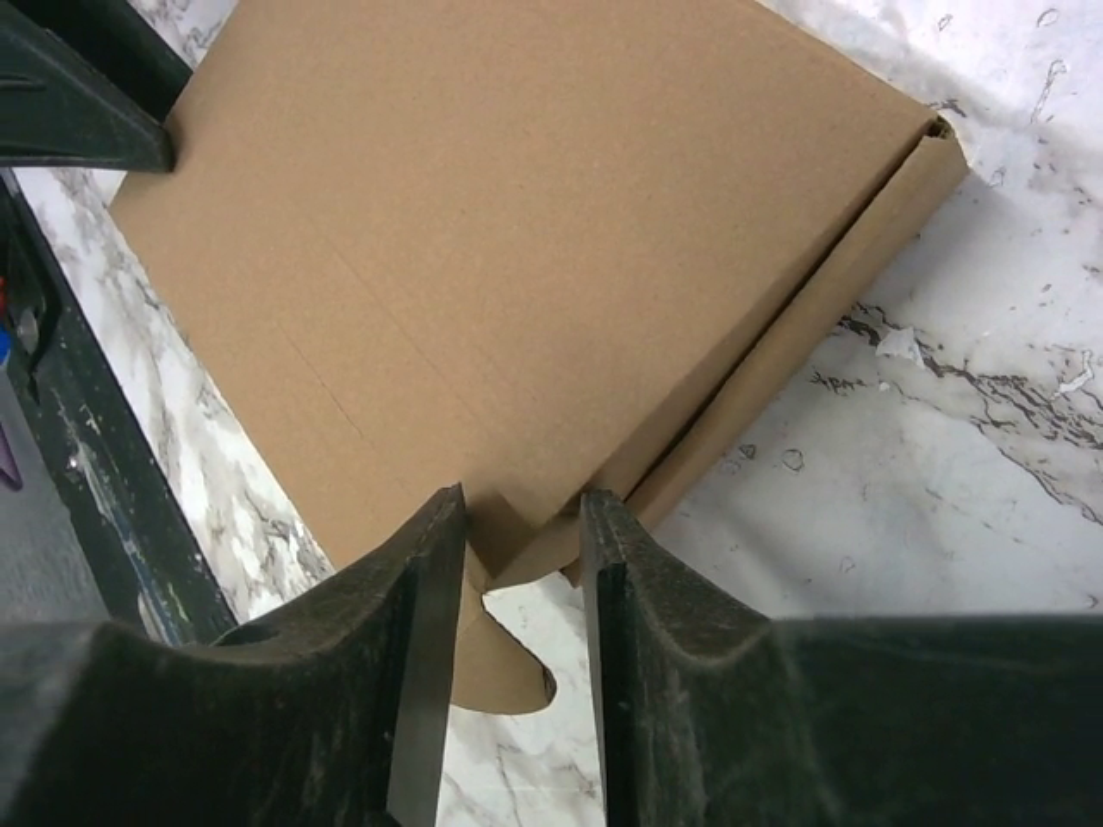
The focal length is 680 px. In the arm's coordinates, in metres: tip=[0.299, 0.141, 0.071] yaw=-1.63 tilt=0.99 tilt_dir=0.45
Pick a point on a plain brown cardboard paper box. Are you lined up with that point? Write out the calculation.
Plain brown cardboard paper box: pixel (519, 250)
Going straight down, the gripper lands at: (523, 499)
Offset right in the picture: about -0.006 m
Offset up in the picture: about 0.055 m
Picture right, in the arm's axes = (cos(yaw), sin(yaw)) = (cos(-1.63), sin(-1.63)) = (-0.059, -0.998)
Picture up, in the arm's axes = (-sin(yaw), cos(yaw)) = (0.998, -0.059)
Move = offset right * picture right + offset up * picture up = -0.006 * (-0.059, -0.998) + 0.055 * (0.998, -0.059) = (0.055, 0.003) m
Goal = tip + move = (0.299, 0.141) + (0.055, 0.003) = (0.354, 0.144) m
Length of the move = sqrt(0.055^2 + 0.003^2) = 0.055 m
Lined up (within 0.02 m)? 0.055 >= 0.02, so no
